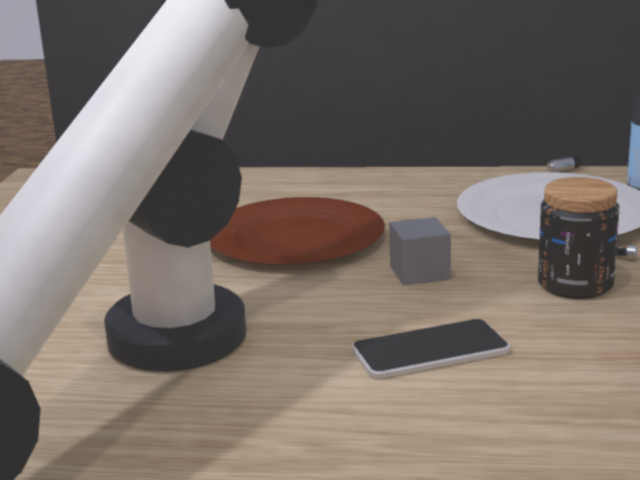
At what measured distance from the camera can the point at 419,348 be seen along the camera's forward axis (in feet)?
3.359

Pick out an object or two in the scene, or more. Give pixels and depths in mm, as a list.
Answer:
- plug (563, 164): 1506 mm
- phone (429, 348): 1023 mm

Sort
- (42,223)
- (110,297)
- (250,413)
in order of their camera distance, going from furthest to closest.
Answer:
(110,297), (250,413), (42,223)

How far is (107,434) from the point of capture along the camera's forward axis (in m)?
0.919

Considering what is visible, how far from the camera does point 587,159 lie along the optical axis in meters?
1.739

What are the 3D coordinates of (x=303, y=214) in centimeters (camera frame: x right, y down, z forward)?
(-2.2, -3.4, 138.8)

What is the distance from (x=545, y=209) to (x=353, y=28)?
689 millimetres

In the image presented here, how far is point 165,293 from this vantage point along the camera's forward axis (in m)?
1.015

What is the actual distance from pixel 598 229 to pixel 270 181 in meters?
0.580

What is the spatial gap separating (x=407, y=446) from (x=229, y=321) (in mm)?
245

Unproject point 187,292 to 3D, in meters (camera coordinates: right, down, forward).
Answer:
(-0.130, 0.052, 1.021)

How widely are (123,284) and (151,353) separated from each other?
22.6 cm

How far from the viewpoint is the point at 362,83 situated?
5.686ft

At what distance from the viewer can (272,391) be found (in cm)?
97.5

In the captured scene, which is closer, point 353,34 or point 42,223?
point 42,223

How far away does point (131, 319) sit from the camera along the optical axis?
3.446 feet

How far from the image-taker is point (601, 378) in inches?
38.27

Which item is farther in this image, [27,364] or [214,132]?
[214,132]
